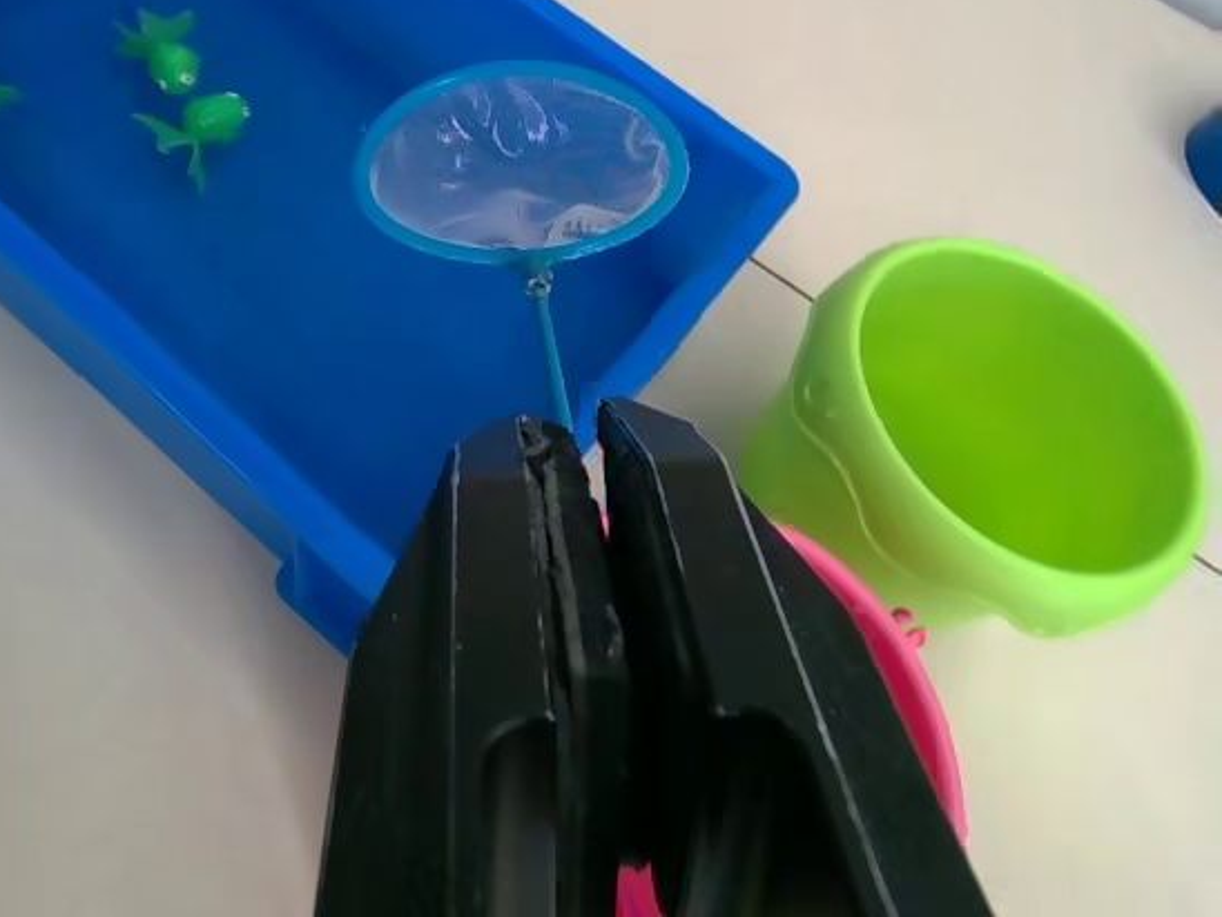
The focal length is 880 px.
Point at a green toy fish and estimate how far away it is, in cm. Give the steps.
Position in the image: (175, 63)
Endpoints: (121, 55), (192, 49)
Span in pixels = √((192 - 121)² + (55 - 49)²) = 71 px
Actual span ≈ 2.7 cm
Distance from the camera = focal length · actual span / span in pixels = 880 · 2.7 / 71 = 33.5 cm
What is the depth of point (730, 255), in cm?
27.0
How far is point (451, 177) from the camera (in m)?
0.23
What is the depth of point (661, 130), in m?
0.22
